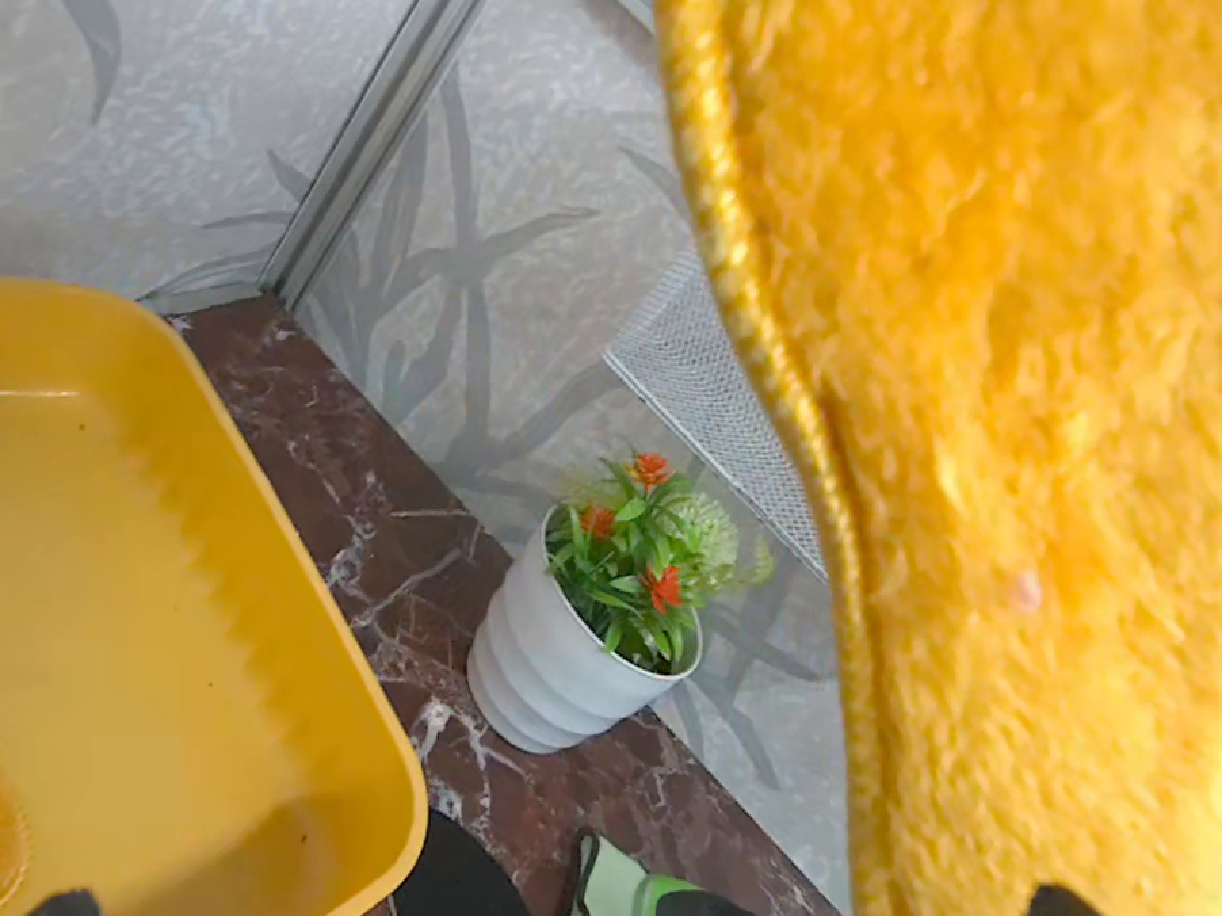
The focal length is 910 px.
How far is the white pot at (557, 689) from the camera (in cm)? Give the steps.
Real size ~ 10.9 cm
Opposite edges: (493, 599), (636, 712)
Size in the image = sqrt((636 - 493)**2 + (712 - 599)**2) = 182 px
Depth = focal length * real size / size in the image = 910 * 10.9 / 182 = 54.5 cm
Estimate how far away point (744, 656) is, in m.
0.735
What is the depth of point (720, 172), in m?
0.085
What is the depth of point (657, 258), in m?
0.695
